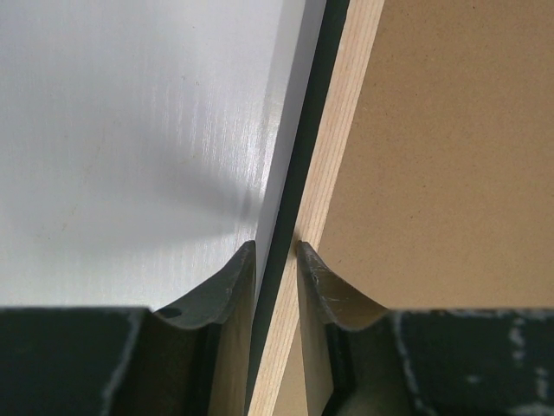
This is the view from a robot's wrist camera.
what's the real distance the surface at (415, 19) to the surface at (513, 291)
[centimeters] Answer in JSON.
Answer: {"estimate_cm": 19.7}
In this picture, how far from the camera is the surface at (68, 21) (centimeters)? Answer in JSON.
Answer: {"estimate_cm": 11.0}
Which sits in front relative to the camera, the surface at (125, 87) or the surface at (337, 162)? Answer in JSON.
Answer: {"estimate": "surface at (125, 87)"}
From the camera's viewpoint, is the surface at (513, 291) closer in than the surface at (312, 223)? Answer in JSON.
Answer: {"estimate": false}
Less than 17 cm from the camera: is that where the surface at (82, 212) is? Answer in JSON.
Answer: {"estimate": true}
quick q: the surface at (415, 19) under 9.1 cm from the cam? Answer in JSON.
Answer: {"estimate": false}
